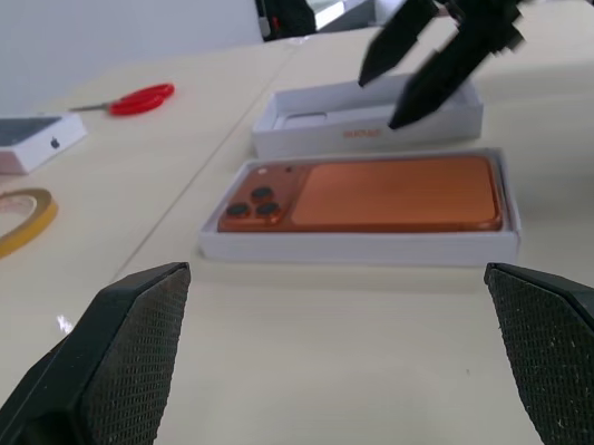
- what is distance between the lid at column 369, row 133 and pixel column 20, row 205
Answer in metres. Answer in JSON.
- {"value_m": 0.304}
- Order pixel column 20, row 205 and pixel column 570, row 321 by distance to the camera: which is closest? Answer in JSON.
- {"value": "pixel column 570, row 321"}
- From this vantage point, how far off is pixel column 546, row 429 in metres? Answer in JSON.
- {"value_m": 0.077}
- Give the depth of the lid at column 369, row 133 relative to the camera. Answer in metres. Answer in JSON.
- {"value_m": 0.347}
